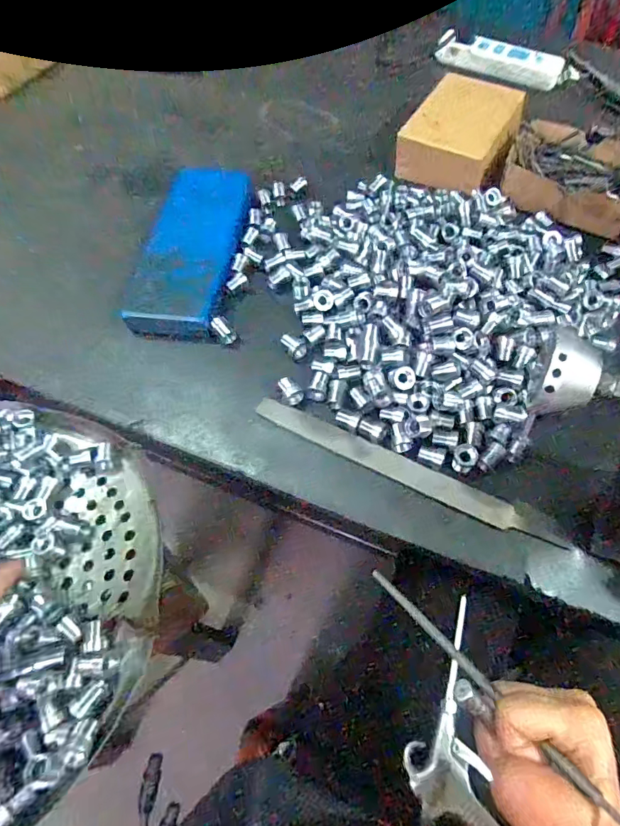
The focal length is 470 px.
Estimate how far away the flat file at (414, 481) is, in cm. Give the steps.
Edges: (255, 409), (571, 542)
Actual size ≈ 30.7 cm
Apparent size = √((571 - 255)² + (542 - 409)²) = 343 px
Distance from the camera = focal length × actual size / apparent size = 470 × 30.7 / 343 = 42.1 cm
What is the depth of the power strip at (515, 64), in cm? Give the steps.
Edges: (437, 43), (579, 79)
Actual size ≈ 23.9 cm
Apparent size = √((579 - 437)² + (79 - 43)²) = 146 px
Distance from the camera = focal length × actual size / apparent size = 470 × 23.9 / 146 = 76.9 cm
